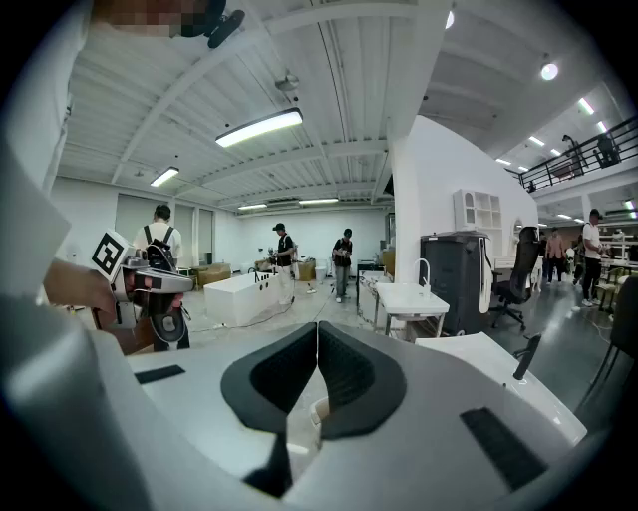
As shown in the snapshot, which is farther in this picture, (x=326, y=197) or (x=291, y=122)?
(x=326, y=197)

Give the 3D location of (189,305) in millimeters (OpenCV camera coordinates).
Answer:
(-2668, 1152, 2405)

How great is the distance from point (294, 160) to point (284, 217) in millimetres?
3086

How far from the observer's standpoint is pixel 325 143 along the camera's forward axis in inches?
88.44

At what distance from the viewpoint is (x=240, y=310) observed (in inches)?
80.52

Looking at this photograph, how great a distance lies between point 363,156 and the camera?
8.658 ft

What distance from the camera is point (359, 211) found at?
502.4cm

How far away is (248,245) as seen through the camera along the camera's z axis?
542.1 centimetres

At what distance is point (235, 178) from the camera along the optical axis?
3.247 meters

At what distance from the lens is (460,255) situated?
1.061m

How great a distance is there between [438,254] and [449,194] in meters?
1.851

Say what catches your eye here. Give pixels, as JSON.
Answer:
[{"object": "bin", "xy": [316, 411]}]

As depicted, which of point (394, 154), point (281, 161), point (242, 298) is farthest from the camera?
point (281, 161)

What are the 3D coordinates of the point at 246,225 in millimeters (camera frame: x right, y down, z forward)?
(-2825, -928, 5387)

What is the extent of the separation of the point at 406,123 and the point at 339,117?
34.41 inches

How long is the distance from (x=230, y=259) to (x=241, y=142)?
471.6cm

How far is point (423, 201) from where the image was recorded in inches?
91.52
